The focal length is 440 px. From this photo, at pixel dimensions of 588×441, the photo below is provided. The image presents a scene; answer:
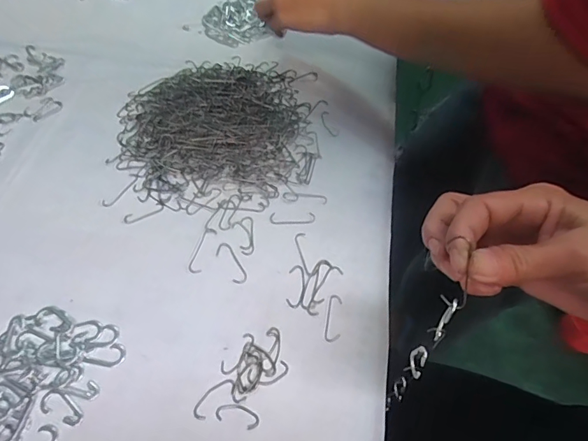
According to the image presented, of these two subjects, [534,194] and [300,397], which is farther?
[300,397]

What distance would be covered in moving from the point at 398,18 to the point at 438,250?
9.88 inches

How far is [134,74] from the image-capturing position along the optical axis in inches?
21.78

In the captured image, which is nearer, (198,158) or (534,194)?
(534,194)

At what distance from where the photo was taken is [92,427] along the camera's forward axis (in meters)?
0.324

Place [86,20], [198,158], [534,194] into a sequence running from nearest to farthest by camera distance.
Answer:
[534,194], [198,158], [86,20]

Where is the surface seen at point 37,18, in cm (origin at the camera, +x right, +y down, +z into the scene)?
(-35.0, -27.7, 60.6)

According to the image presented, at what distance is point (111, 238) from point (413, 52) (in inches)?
12.95

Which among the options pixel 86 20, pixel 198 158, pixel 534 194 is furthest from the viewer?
pixel 86 20

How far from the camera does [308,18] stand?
452mm

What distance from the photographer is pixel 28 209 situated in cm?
43.1

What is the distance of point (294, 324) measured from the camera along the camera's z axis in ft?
1.216

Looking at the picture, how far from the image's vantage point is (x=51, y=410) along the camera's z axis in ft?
1.080

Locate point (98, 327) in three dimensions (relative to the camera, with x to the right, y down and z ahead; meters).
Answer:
(-0.162, 0.089, 0.367)

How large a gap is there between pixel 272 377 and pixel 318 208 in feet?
0.558

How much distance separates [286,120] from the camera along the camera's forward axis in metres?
0.504

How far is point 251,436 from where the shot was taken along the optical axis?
0.323m

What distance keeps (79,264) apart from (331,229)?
234 mm

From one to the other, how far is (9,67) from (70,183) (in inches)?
8.71

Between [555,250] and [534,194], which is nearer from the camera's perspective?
[555,250]

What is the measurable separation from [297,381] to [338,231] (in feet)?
0.479

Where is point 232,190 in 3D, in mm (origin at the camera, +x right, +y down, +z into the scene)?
(-63, -30, 448)

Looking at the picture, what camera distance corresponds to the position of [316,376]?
0.347 meters
